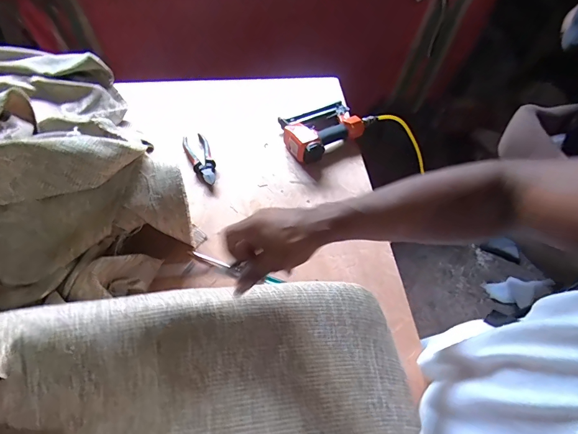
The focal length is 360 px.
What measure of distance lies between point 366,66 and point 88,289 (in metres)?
1.457

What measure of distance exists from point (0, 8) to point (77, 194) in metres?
1.021

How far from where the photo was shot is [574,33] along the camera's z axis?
0.962 metres

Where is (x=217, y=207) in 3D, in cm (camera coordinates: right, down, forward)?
(-15.7, -2.1, 79.3)

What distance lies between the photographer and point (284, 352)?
1.506ft

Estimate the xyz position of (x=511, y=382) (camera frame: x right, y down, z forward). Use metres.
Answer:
(0.171, 0.127, 0.279)

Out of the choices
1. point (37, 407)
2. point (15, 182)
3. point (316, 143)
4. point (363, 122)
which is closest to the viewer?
point (37, 407)

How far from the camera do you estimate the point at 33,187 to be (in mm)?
593

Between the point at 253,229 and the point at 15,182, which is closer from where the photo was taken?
the point at 253,229

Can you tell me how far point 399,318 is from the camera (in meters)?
0.697

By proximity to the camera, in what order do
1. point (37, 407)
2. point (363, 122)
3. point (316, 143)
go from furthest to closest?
point (363, 122), point (316, 143), point (37, 407)

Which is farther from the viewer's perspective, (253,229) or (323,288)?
(323,288)

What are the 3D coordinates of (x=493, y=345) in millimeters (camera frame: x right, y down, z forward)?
(174, 109, 309)

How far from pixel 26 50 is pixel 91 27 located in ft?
1.882

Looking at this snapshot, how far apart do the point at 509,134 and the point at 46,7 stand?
4.911 feet

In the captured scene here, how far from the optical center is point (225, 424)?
1.363ft

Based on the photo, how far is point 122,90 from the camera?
0.928 meters

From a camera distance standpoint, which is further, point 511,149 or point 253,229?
point 511,149

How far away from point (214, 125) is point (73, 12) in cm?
84.4

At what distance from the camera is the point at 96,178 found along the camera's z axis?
61.4 cm

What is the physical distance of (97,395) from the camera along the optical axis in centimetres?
41.7

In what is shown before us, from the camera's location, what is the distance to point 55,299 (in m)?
0.594

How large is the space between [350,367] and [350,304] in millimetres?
85
